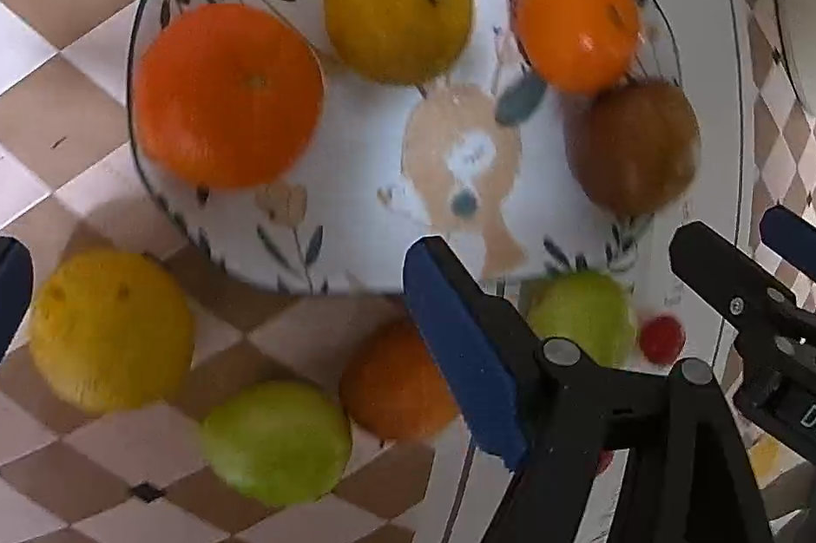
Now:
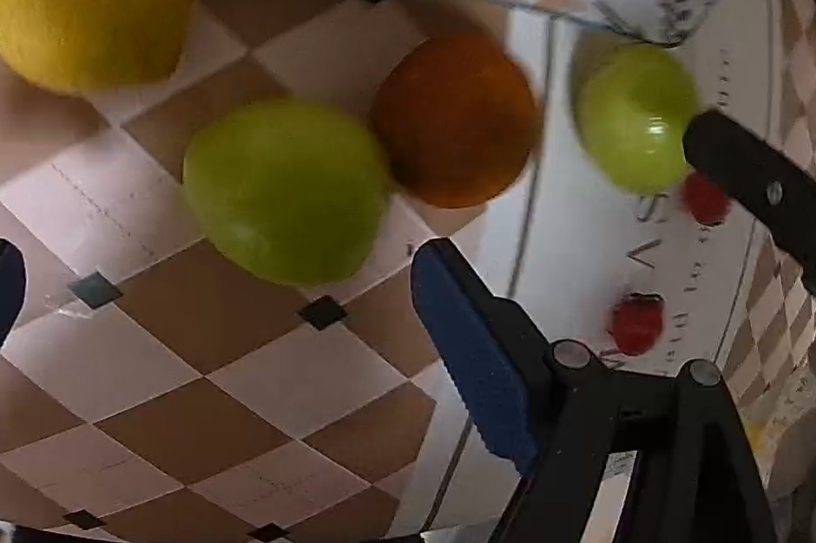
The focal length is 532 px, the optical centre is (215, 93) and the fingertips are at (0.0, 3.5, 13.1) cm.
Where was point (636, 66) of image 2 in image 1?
[580, 294]
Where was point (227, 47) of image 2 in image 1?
[227, 334]
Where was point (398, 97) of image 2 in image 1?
[357, 382]
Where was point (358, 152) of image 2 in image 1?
[326, 428]
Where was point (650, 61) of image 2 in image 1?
[593, 290]
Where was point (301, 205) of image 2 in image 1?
[285, 468]
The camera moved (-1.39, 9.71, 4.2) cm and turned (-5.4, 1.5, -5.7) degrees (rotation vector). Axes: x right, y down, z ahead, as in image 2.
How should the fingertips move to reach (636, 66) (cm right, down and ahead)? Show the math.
Match in image 1: (580, 294)
Lens distortion: too large to triangulate
Depth: about 14.8 cm
Right of the camera: about 15.3 cm
Down from the camera: about -1.0 cm
From the fingertips = (right, down, depth) - fingertips = (15.3, -1.0, 14.8) - (0.0, 3.5, 13.1) = (15.3, -4.5, 1.7) cm
Would the fingertips close on that exact spot? no
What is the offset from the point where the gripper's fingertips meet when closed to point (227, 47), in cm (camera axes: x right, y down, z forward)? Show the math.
Match in image 1: (227, 334)
Lens distortion: too large to triangulate
Depth: about 17.6 cm
Right of the camera = (x - centre x) * depth / focal length = (227 - 215) * 17.6 / 532 = 0.4 cm
Down from the camera = (y - centre y) * depth / focal length = (47 - 93) * 17.6 / 532 = -1.5 cm
From the fingertips = (right, down, depth) - fingertips = (0.4, -1.5, 17.6) - (0.0, 3.5, 13.1) = (0.4, -5.0, 4.5) cm
Would the fingertips close on that exact spot? no
